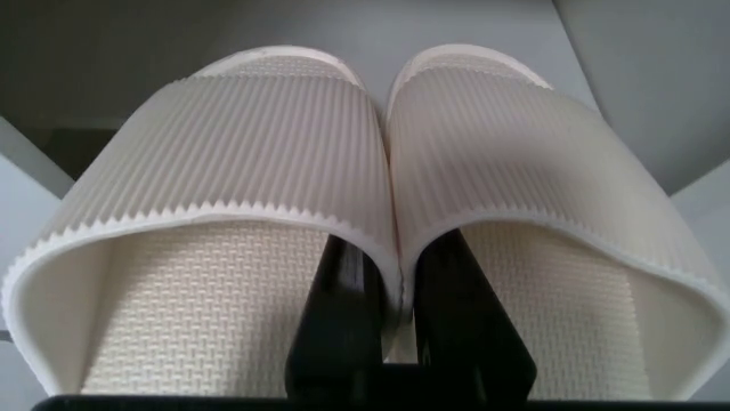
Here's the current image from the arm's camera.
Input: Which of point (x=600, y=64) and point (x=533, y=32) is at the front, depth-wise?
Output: point (x=600, y=64)
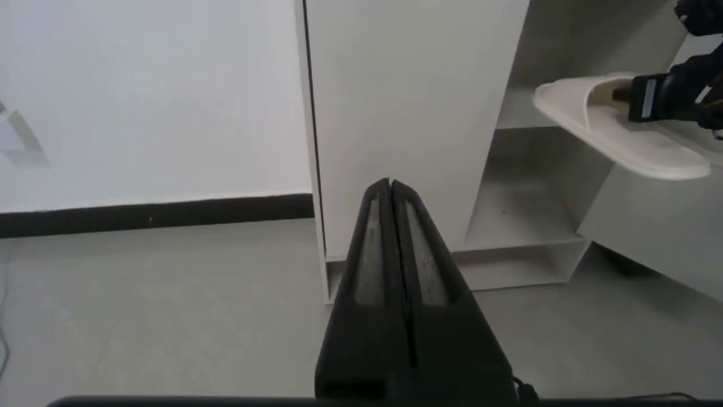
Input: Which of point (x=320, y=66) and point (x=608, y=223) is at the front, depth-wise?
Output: point (x=320, y=66)
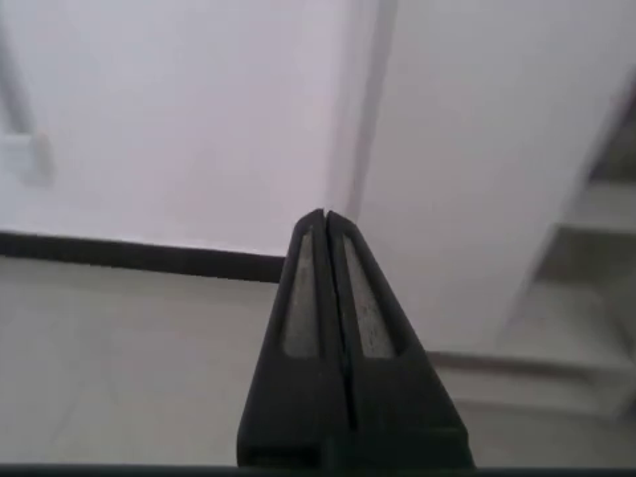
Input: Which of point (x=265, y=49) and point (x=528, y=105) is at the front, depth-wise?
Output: point (x=528, y=105)
